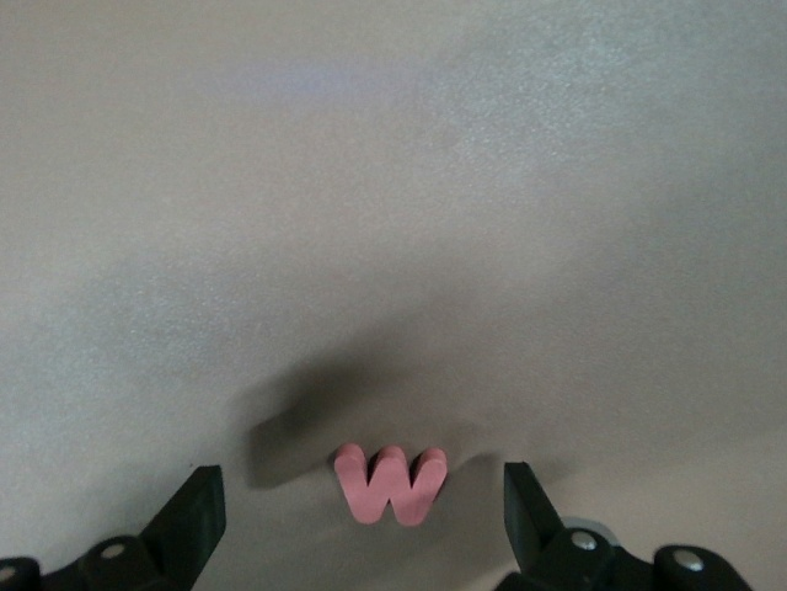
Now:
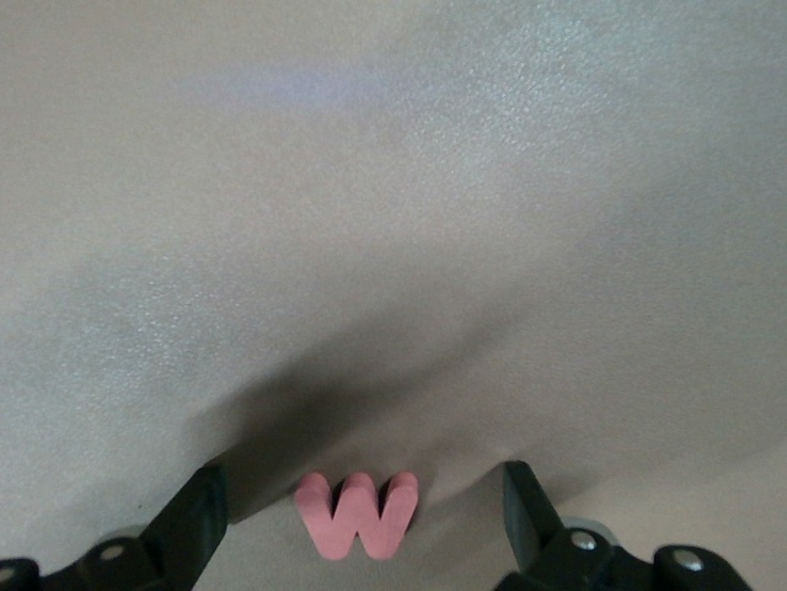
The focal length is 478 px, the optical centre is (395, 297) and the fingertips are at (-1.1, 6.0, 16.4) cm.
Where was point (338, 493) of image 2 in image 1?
[373, 463]
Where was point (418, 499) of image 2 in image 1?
[447, 472]
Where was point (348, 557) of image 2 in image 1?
[380, 521]
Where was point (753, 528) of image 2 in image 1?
[749, 520]
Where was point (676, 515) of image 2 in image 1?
[677, 503]
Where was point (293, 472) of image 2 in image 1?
[328, 444]
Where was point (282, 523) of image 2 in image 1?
[319, 488]
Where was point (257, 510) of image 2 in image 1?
[295, 476]
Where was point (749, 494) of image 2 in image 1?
[747, 487]
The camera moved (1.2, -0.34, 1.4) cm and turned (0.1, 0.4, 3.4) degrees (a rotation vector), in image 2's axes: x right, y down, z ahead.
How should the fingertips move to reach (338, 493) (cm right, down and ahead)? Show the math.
In image 1: (373, 463)
Lens distortion: small
With the camera's turn undone = (373, 463) rotated by (-0.1, -0.4, -3.4) degrees = (380, 465)
Disparity in x = 380 − 338 = 42 px
Pixels from centre = 380 − 395 = -15 px
Depth = (focal length × move right − pixels from centre × move ahead) ÷ disparity = (478 × 1.2 − (-15) × 1.4) ÷ 42 = (573.6 − (-21)) ÷ 42 = 594.6 ÷ 42 = 14.2 cm
Right of the camera = (x − centre x) × depth ÷ focal length = (338 − 395) × 14.2 ÷ 478 = -1.7 cm
Down from the camera = (y − centre y) × depth ÷ focal length = (493 − 297) × 14.2 ÷ 478 = 5.8 cm
Offset = (right, down, depth) − fingertips = (-1.7, 5.8, 14.2) − (-1.1, 6.0, 16.4) = (-0.6, -0.2, -2.2) cm
If I closed now, would that point be between the fingertips? yes
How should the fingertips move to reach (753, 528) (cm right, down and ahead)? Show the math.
In image 1: (749, 520)
Lens distortion: small
With the camera's turn undone = (749, 520) rotated by (-0.1, -0.4, -3.4) degrees = (757, 499)
Disparity in y = 499 − 528 = -29 px
Pixels from centre = 499 − 297 = 202 px
Depth = (focal length × move down − pixels from centre × move ahead) ÷ disparity = (478 × (-0.34) − 202 × 1.4) ÷ (-29) = (-162.52 − 282.8) ÷ (-29) = -445.32 ÷ (-29) = 15.4 cm
Right of the camera ≈ 11.7 cm
Down from the camera ≈ 7.5 cm
Offset = (right, down, depth) − fingertips = (11.7, 7.5, 15.4) − (-1.1, 6.0, 16.4) = (12.8, 1.5, -1.0) cm
If I closed now, would that point be between the fingertips? no
